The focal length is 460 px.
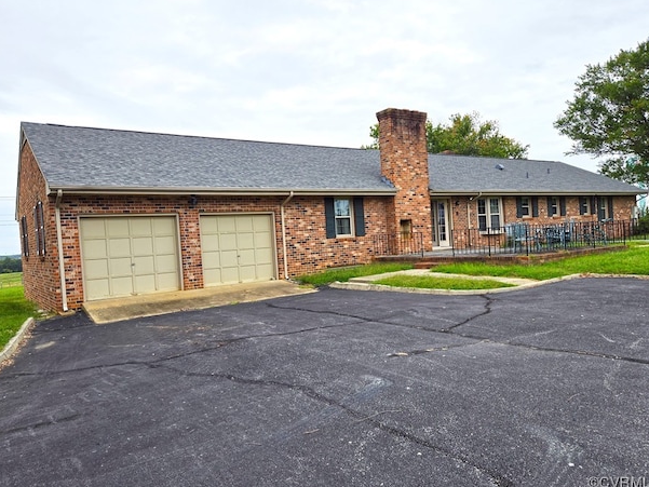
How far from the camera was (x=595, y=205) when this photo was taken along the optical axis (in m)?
24.9

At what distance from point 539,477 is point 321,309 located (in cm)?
692

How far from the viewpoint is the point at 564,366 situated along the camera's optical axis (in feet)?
15.8

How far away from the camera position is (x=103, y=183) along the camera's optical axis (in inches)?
459

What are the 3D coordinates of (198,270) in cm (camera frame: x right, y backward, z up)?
(-371, -1342, -79)

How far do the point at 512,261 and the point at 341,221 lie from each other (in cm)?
597

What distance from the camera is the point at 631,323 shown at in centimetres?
656

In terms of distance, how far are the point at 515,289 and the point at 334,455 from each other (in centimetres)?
822

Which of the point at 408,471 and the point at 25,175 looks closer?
the point at 408,471

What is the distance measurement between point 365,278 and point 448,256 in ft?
11.3

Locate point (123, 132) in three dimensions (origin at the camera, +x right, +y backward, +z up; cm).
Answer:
(-729, -1650, 404)

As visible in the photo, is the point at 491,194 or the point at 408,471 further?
the point at 491,194

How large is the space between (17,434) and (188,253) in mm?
9445

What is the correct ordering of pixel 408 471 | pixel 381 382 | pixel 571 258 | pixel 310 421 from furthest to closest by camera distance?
1. pixel 571 258
2. pixel 381 382
3. pixel 310 421
4. pixel 408 471

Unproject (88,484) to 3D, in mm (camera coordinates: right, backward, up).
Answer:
(-1579, -3060, -1607)

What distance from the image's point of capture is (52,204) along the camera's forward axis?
37.2 ft

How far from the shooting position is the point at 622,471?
9.19ft

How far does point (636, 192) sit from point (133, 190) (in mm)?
27810

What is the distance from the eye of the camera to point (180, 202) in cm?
1318

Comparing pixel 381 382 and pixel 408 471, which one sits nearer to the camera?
pixel 408 471

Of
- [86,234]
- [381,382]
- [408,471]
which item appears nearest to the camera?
[408,471]

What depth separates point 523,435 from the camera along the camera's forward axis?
3322 millimetres

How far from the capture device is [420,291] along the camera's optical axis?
10.9m
